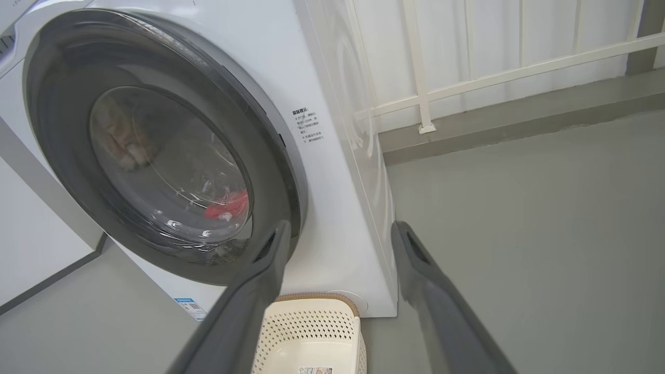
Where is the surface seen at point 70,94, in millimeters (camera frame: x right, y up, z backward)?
(-382, 167, -354)

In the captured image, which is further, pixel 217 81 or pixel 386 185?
pixel 386 185

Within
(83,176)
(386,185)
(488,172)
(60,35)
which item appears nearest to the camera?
(60,35)

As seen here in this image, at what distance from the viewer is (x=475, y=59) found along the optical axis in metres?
1.070

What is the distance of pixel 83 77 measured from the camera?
33.1 cm

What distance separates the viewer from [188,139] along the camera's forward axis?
0.474m

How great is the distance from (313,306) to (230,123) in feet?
1.376

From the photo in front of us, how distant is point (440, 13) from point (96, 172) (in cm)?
127.7

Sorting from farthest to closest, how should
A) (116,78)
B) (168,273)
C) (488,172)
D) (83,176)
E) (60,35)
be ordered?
(488,172)
(168,273)
(83,176)
(116,78)
(60,35)

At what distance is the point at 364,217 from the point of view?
42.6 cm

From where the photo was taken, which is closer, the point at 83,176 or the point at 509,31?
the point at 83,176

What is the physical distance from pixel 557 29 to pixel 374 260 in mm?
1234

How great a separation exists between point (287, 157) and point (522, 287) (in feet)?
1.938

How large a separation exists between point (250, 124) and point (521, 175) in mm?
941

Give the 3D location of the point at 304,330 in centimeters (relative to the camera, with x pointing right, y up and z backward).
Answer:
(-6.6, -29.7, -61.7)

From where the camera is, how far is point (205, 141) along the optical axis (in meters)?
0.466

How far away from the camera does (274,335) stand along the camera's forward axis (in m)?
0.628

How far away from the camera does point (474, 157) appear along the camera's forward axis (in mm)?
1050

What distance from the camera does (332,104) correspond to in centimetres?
34.6

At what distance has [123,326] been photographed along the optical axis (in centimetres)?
91.9

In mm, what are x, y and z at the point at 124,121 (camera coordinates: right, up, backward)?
(-366, 154, -438)

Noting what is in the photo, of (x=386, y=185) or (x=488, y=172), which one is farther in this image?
(x=488, y=172)

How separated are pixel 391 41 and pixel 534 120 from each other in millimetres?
684
